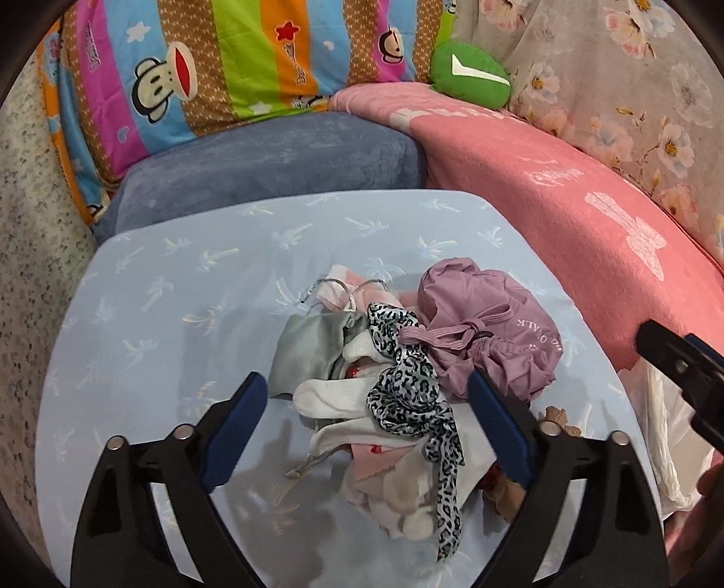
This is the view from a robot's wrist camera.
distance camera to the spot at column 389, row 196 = 14.7 inches
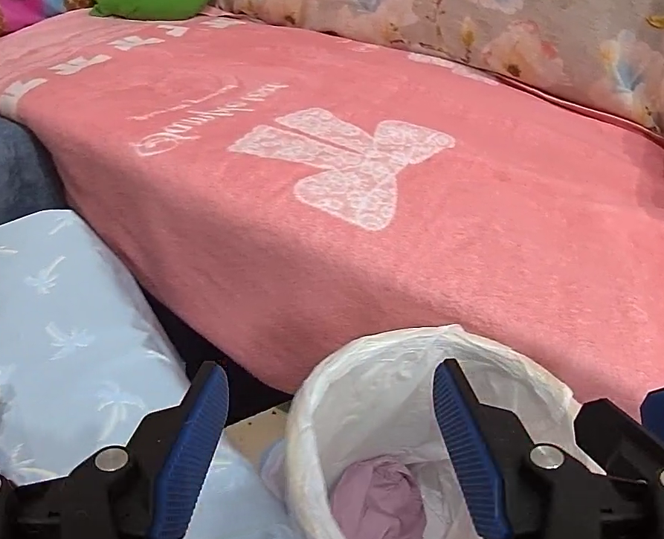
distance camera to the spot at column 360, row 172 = 20.0 inches
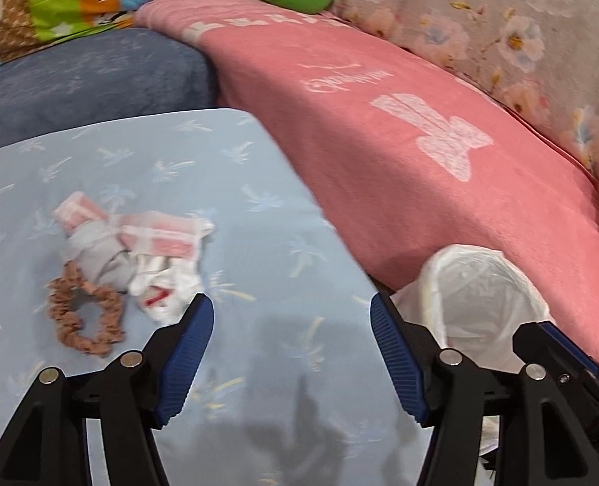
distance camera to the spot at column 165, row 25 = 24.3 inches
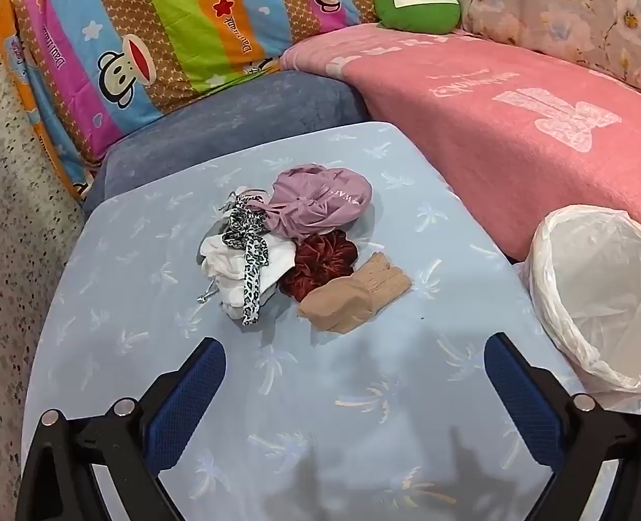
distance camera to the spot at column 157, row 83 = 30.2 inches
